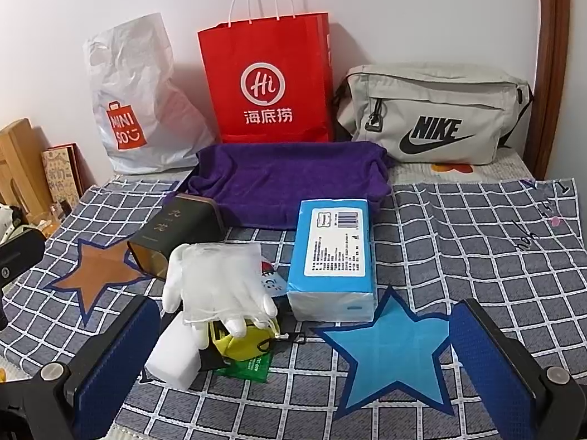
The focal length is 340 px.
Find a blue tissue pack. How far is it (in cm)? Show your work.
Pixel: (330, 285)
Edge pixels: (291, 260), (372, 260)
Size in pixels = 372 - 291 = 81 px
Physical size ≈ 8.8 cm
Distance from the camera = focal length · physical size / size in pixels = 340 · 8.8 / 81 = 36.9 cm
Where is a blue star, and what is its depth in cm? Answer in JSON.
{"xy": [396, 351], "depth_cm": 32.0}
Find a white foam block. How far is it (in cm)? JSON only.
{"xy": [173, 361], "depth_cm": 29.9}
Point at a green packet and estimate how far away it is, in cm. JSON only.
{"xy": [253, 368], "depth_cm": 31.8}
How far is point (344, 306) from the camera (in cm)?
34.8
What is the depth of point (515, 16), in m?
0.561
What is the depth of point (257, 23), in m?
0.548
